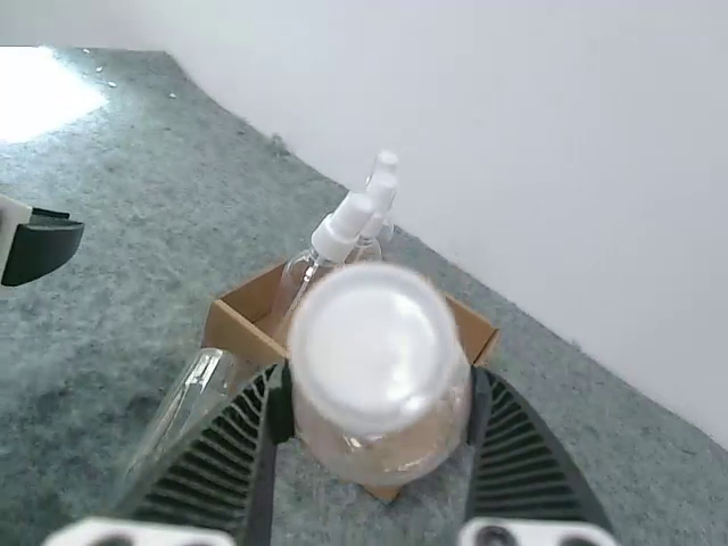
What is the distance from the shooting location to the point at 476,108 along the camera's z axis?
22.05 inches

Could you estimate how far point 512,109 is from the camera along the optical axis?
1.775ft

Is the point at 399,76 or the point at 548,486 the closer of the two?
the point at 548,486

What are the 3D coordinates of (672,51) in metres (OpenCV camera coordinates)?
(0.260, -0.194, 0.448)

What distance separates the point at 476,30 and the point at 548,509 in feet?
1.75

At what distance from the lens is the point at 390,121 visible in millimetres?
619

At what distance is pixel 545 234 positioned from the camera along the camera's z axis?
57.4cm

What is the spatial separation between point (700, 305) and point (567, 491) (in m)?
0.53

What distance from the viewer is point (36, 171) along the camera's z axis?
476mm

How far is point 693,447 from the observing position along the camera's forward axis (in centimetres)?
51.8

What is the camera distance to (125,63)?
0.70 m

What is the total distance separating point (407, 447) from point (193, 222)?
437 millimetres

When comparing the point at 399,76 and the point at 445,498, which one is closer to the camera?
the point at 445,498

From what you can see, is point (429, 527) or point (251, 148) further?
point (251, 148)

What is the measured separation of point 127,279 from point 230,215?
0.475 ft

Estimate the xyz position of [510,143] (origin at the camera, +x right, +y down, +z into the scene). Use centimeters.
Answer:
(14.7, -14.1, 55.7)

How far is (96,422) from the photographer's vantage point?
1.011ft
